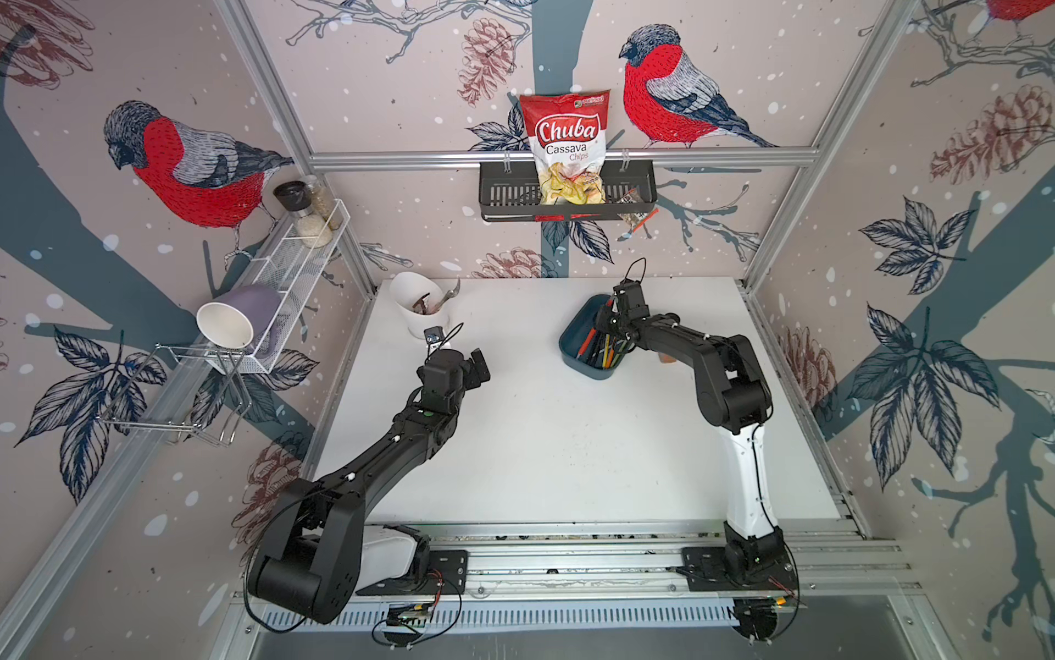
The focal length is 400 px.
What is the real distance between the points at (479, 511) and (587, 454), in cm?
25.9
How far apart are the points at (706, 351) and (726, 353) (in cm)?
5.9
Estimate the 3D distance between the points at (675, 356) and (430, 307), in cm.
65.7
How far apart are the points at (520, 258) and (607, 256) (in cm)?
26.6
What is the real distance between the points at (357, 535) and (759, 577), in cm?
65.7
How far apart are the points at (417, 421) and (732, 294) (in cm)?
100.1
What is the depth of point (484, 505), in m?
0.832
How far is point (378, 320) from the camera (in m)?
1.166
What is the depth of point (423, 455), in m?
0.604
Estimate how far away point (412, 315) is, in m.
1.025
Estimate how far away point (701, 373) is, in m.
0.622
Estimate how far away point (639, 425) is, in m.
0.942
